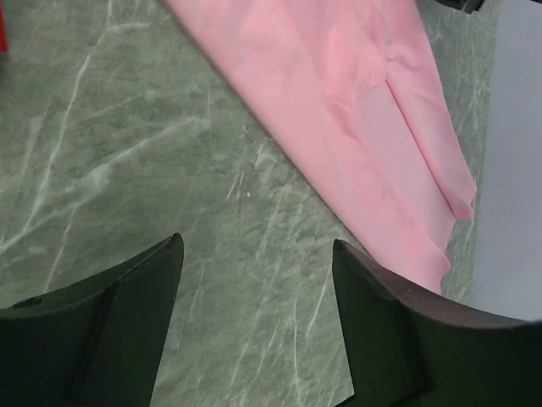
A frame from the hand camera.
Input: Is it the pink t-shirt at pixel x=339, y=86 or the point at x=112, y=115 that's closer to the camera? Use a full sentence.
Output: Between the pink t-shirt at pixel x=339, y=86 and the point at x=112, y=115, the lens is nearest to the point at x=112, y=115.
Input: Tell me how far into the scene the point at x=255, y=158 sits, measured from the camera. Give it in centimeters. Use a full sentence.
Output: From where the picture was taken, the point at x=255, y=158 is about 29.2 cm away.
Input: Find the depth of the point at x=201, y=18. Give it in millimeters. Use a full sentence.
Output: The camera is separated from the point at x=201, y=18 by 242 mm.
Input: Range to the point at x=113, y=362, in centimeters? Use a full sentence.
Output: The z-distance from the camera to the point at x=113, y=362 is 8.5 cm.
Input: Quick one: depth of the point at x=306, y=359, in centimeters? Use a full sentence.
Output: The camera is separated from the point at x=306, y=359 by 36.0 cm.
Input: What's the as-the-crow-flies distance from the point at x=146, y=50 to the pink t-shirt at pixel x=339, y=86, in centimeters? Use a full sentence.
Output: A string stretched from the point at x=146, y=50 to the pink t-shirt at pixel x=339, y=86 would measure 19.7 cm.
